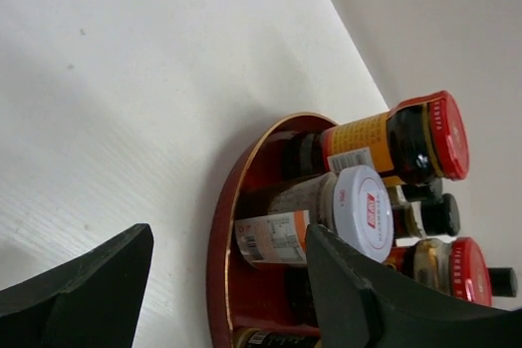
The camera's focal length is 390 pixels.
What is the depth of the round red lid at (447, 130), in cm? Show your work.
Actual span ≈ 6.2 cm
Edge pixels: (439, 92), (459, 179)
Apparent span = sqrt((459 - 439)^2 + (179 - 92)^2) = 89 px
Depth = focal length * actual span / apparent span = 390 * 6.2 / 89 = 27.2 cm
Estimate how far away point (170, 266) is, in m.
0.238
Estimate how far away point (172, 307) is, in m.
0.234
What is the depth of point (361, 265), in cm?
9.7
